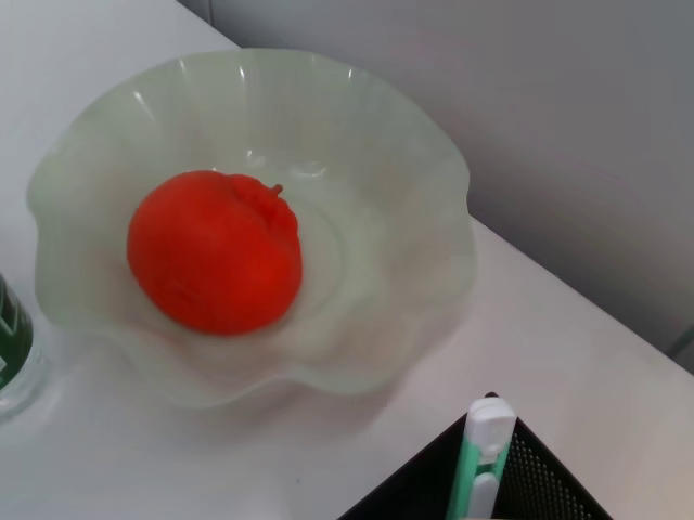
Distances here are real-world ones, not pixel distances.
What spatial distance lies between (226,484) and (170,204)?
5.19 inches

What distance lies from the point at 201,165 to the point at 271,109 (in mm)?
53

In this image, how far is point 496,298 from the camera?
0.371 m

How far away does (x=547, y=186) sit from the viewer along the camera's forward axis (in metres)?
0.384

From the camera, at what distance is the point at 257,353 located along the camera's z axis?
33.7cm

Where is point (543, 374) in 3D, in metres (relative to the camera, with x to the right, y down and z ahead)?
(0.100, 0.060, 0.347)

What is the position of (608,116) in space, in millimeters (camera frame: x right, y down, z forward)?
(125, -71, 325)

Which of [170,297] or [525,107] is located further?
[525,107]

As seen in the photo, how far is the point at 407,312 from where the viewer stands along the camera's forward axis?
1.061 feet

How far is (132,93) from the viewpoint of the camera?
0.363 m

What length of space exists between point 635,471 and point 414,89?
24.6cm

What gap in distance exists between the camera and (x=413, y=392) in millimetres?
335

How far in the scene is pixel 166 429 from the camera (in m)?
0.315

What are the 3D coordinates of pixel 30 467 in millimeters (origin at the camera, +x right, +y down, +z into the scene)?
(-147, 94, 300)

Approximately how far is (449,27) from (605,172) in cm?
11.4

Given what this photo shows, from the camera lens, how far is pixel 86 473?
0.301m

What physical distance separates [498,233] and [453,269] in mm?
127

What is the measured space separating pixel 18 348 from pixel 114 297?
0.148 feet

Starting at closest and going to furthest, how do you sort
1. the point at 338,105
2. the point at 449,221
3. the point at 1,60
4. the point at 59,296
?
the point at 59,296 → the point at 449,221 → the point at 338,105 → the point at 1,60

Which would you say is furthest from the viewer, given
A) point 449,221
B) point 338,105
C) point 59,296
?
point 338,105

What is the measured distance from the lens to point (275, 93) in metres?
0.389

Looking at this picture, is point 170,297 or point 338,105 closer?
point 170,297

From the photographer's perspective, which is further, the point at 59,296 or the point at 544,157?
the point at 544,157
